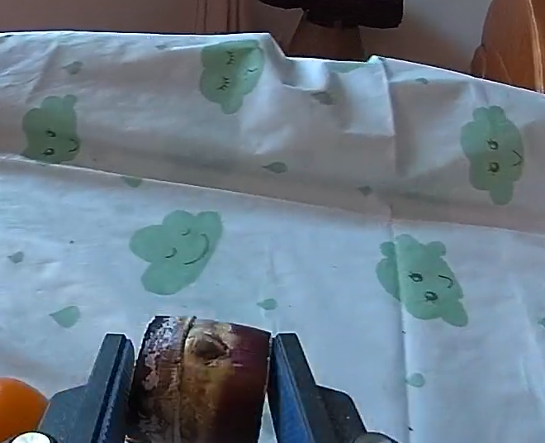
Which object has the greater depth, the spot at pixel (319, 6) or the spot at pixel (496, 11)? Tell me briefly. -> It's the spot at pixel (319, 6).
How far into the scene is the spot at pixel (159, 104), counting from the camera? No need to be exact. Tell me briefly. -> It's about 31 cm away.
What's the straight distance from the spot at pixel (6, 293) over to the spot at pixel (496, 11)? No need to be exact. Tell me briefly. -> I get 174 cm.
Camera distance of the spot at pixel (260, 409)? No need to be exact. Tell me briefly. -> Roughly 10 cm.
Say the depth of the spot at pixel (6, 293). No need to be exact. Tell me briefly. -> It's roughly 21 cm from the lens.
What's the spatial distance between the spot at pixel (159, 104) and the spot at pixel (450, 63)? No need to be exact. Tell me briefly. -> Somewhere around 223 cm.
